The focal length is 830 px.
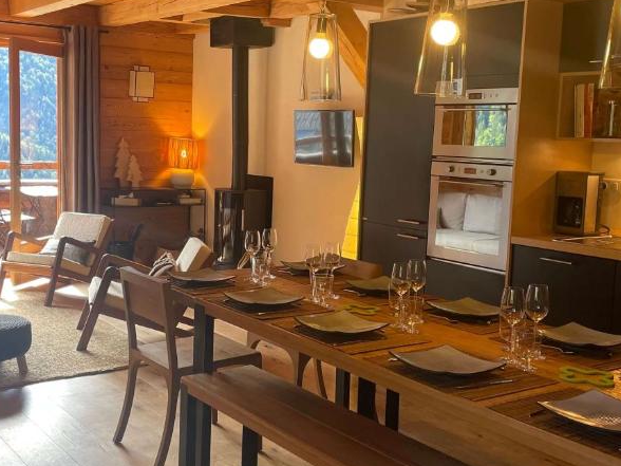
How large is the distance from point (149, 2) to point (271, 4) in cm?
110

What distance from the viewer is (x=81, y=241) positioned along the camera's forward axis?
6581mm

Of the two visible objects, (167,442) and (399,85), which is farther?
(399,85)

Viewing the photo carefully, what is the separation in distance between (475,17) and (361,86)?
4.85ft

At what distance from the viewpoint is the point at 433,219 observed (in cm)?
510

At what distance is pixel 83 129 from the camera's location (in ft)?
24.8

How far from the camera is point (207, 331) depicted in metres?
3.29

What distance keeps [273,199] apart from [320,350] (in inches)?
188

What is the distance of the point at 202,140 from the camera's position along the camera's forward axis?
8.29 meters

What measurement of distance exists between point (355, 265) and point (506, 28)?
1.67 m

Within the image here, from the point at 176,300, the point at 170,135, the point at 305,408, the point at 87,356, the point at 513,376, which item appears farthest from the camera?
the point at 170,135

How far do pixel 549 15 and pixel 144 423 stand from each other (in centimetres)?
301

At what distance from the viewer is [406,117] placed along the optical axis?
5.25m

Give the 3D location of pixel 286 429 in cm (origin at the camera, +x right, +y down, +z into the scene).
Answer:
(-8, 64, 270)

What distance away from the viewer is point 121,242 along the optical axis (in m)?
7.43

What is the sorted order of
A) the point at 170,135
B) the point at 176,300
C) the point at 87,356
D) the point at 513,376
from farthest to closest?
the point at 170,135
the point at 87,356
the point at 176,300
the point at 513,376

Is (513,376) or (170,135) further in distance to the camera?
(170,135)

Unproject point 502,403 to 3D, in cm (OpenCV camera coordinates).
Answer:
(47, 42, 208)

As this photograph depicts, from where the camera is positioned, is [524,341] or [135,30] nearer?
[524,341]

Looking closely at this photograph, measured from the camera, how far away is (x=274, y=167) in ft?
23.8

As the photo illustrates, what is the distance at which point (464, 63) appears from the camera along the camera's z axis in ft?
8.71

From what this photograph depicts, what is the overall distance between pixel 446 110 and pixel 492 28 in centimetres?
54

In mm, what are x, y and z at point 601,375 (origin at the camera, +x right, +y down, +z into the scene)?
(804, 395, 2358)
